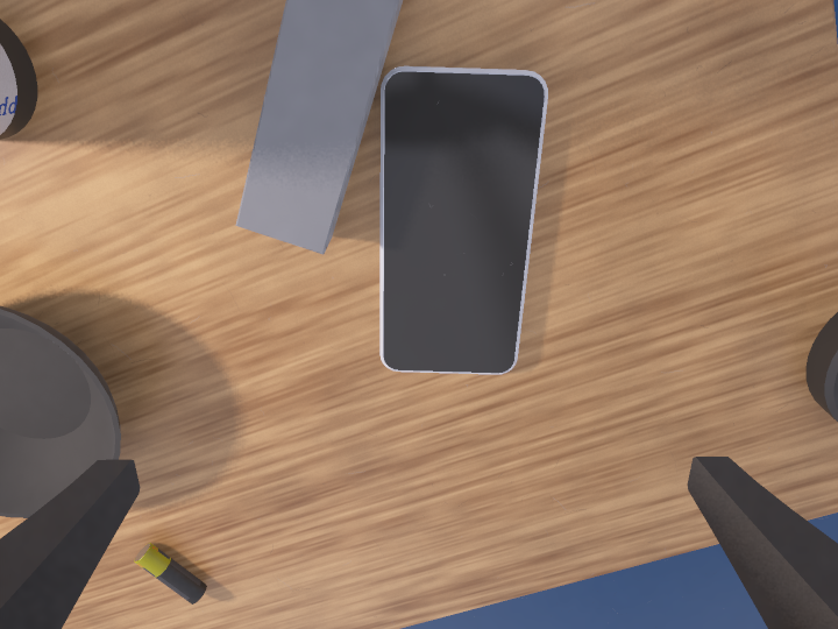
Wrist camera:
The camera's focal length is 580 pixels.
Operator: How much reach is still needed along the approach axis to get level with the phone at (x=456, y=214)?
A. 0.198 m B. 0.343 m
Robot: A
Operator: How far is the block at (x=314, y=117) laterally from where the fingertips are?
A. right 0.042 m B. left 0.042 m
Robot: B
Operator: Give the two-axis move, ignoring depth, that centers the gripper on the battery at (x=170, y=573).
A. right 0.161 m, up 0.240 m B. right 0.161 m, down 0.240 m C. left 0.161 m, up 0.240 m D. left 0.161 m, down 0.240 m
Robot: D
Operator: How should I move, left or right, to get my gripper in line with the phone at (x=456, y=214)?
A. left B. right
Robot: B
